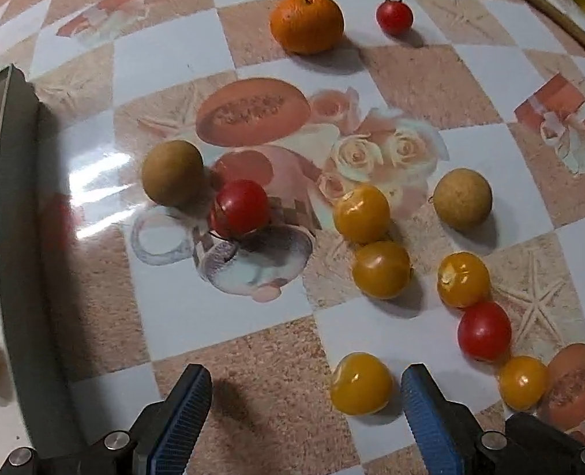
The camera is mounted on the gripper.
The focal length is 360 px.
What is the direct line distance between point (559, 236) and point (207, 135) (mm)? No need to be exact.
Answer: 180 mm
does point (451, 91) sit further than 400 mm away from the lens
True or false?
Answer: False
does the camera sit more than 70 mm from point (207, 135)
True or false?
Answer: True
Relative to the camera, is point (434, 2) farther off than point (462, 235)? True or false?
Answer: True
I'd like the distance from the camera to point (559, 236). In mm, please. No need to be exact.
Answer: 145 mm
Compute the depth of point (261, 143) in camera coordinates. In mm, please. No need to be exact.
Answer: 153 mm
